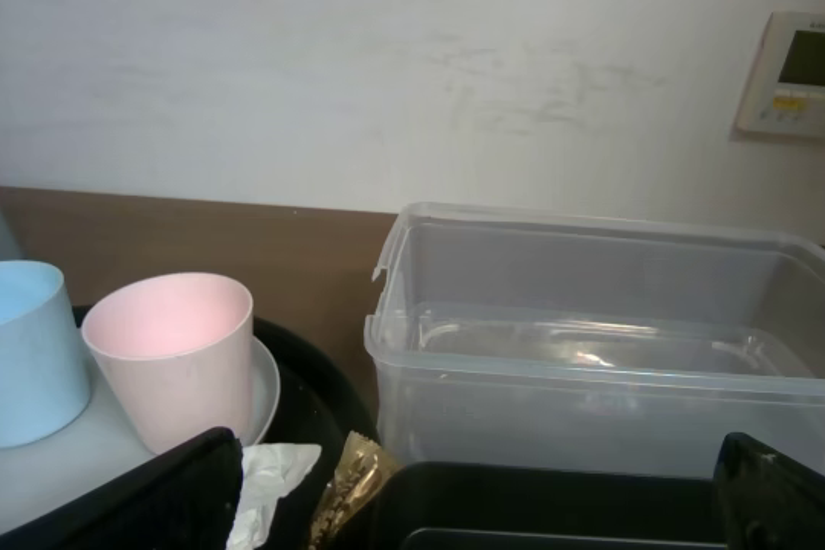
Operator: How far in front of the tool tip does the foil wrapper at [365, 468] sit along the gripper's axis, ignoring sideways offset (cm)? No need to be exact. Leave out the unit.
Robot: 13
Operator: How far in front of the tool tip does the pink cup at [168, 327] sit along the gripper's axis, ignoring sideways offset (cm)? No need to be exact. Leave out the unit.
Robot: 18
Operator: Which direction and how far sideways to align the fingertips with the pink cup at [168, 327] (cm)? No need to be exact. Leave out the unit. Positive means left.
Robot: +19
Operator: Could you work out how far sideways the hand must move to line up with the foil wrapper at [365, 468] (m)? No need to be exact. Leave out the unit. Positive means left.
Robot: +0.06
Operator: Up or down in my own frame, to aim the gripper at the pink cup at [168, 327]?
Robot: down
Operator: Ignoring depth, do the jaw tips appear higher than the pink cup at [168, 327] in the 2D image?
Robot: no
